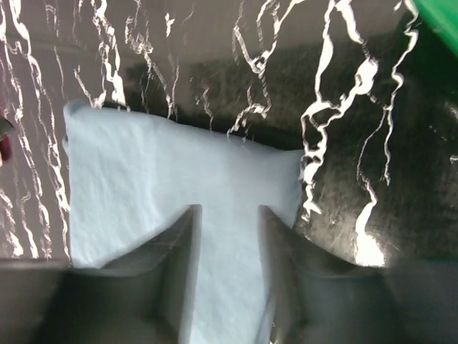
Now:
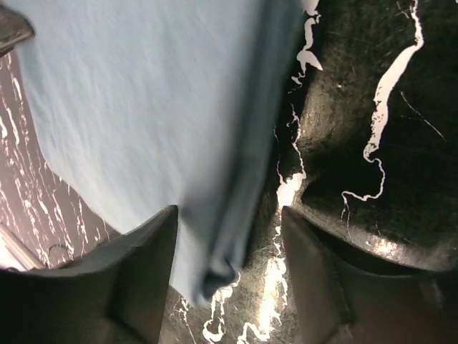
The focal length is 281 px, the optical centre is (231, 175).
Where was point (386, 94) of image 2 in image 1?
[362, 227]
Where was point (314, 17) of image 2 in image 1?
[311, 185]
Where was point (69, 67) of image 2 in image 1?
[119, 207]
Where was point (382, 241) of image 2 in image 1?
hidden
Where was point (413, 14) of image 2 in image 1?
[368, 188]
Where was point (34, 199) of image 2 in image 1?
hidden
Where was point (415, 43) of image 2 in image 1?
[372, 201]
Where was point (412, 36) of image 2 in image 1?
[369, 198]
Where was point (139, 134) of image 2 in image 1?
hidden
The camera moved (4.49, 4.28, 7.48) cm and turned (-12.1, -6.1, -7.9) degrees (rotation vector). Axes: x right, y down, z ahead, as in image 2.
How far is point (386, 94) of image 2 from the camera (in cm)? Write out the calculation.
In image 1: (362, 227)
Lens distortion: small
Without the rotation = (362, 227) rotated by (12.1, 6.1, 7.9) degrees = (392, 189)
Parallax in y = 189 - 94 = 95 px
Pixels from centre = 189 - 175 = 14 px
Depth = (focal length * move down - pixels from centre * move ahead) / parallax = (281 * 4.28 - 14 * 7.48) / 95 = (1202.68 - 104.72) / 95 = 1097.96 / 95 = 11.6 cm
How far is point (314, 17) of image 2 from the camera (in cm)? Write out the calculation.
In image 1: (311, 185)
Lens distortion: small
Without the rotation = (311, 185) rotated by (12.1, 6.1, 7.9) degrees = (348, 138)
Parallax in y = 138 - 17 = 121 px
Pixels from centre = 138 - 175 = -37 px
Depth = (focal length * move down - pixels from centre * move ahead) / parallax = (281 * 4.28 - (-37) * 7.48) / 121 = (1202.68 - (-276.76)) / 121 = 1479.44 / 121 = 12.2 cm
